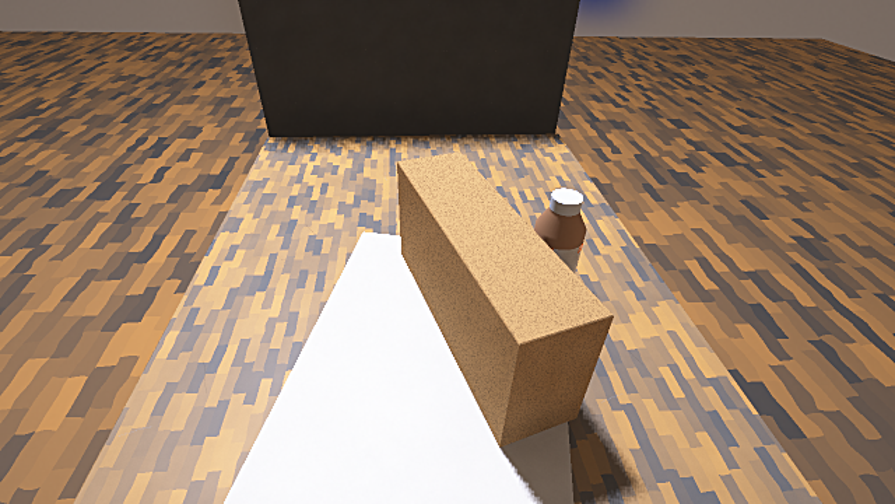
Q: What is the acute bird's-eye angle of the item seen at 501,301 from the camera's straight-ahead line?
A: 23°.
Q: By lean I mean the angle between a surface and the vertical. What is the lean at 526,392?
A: 0°.
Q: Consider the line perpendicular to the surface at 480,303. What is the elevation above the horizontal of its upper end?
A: 0°.
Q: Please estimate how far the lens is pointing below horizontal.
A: 38°.
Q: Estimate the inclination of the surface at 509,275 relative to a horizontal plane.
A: 0°.
